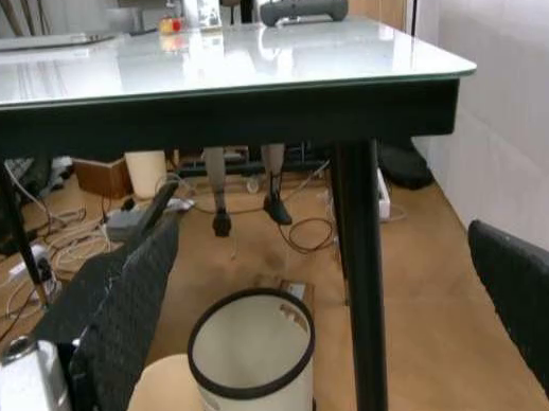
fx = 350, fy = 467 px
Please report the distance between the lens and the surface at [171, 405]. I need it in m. roughly 0.849 metres
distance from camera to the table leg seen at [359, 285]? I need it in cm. roughly 44.6 centimetres
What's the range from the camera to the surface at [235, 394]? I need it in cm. roughly 51.9 centimetres
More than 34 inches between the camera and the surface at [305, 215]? yes
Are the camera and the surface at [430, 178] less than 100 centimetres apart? no
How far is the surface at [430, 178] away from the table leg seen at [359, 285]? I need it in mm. roughly 1791 millimetres
